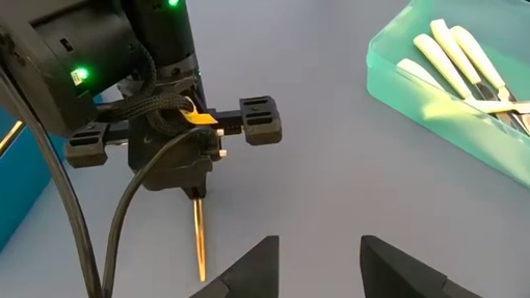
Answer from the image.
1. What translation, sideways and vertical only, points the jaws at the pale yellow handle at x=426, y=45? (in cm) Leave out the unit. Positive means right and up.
17.4, 8.6
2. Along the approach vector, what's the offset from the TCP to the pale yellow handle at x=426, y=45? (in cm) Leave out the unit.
38.9
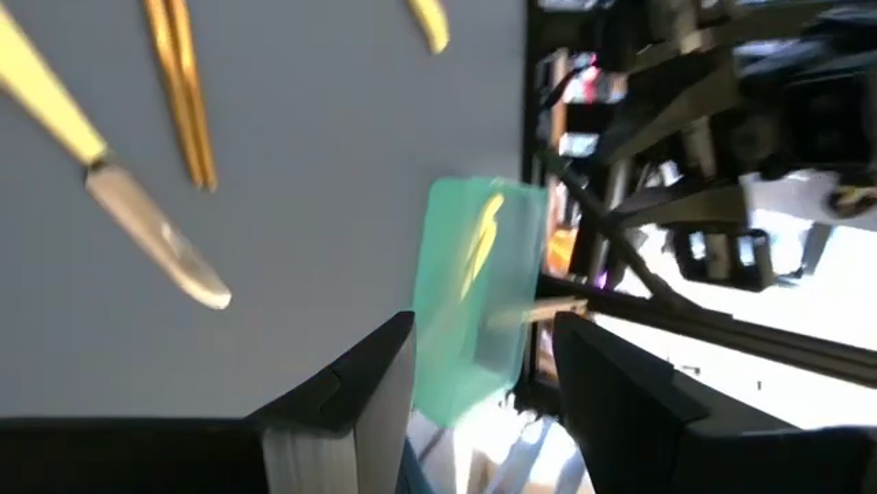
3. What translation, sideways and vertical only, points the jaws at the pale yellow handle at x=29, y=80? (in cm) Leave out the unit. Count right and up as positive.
-17.4, 5.9
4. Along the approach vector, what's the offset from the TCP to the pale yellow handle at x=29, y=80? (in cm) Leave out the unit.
8.9
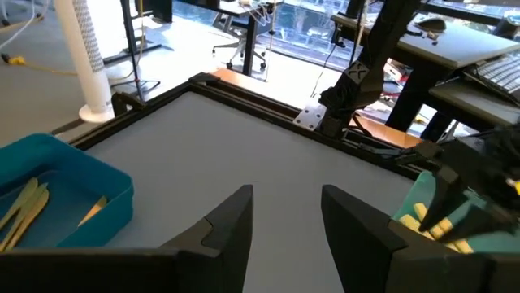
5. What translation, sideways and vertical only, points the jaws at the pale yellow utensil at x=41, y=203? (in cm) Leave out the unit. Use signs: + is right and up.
-32.3, -14.2
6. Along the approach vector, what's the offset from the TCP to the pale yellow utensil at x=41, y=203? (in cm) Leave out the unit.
22.1
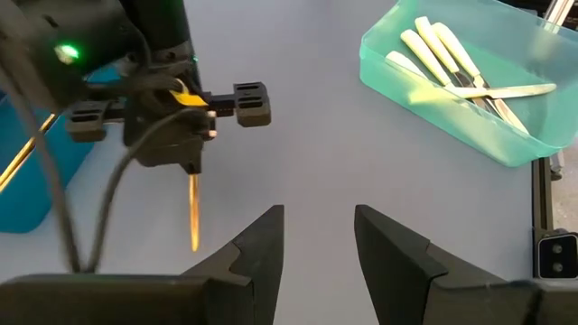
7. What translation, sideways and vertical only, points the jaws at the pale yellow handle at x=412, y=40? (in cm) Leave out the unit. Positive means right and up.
17.4, 8.4
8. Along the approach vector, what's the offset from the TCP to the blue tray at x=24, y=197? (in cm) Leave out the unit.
19.0
